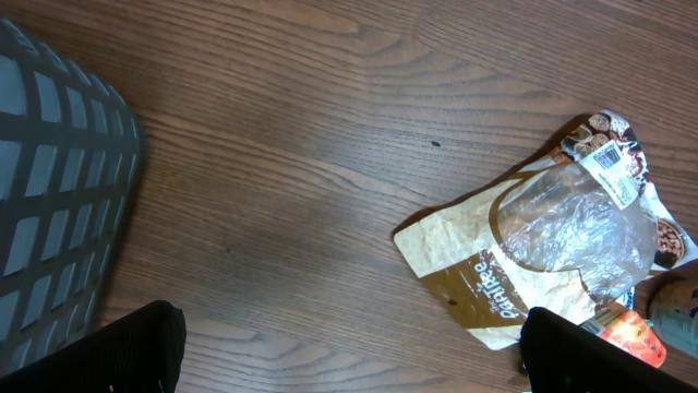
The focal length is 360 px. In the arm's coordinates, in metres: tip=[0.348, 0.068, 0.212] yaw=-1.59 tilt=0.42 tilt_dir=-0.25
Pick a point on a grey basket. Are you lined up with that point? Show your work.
Grey basket: pixel (71, 134)
Going straight down, the gripper lands at: (324, 222)
Offset right in the picture ≈ -0.134 m
Offset up in the picture ≈ 0.060 m
Picture right, in the arm's axes = (cos(yaw), sin(yaw)) = (cos(-1.59), sin(-1.59)) = (-0.019, -1.000)
Picture up, in the arm's axes = (-sin(yaw), cos(yaw)) = (1.000, -0.019)
Move = offset right × picture right + offset up × picture up = -0.134 × (-0.019, -1.000) + 0.060 × (1.000, -0.019) = (0.063, 0.133) m
New position = tip + move = (0.348, 0.068) + (0.063, 0.133) = (0.411, 0.201) m
Distance to move = √(0.063² + 0.133²) = 0.147 m
Lined up (within 0.02 m)? 0.147 ≥ 0.02, so no
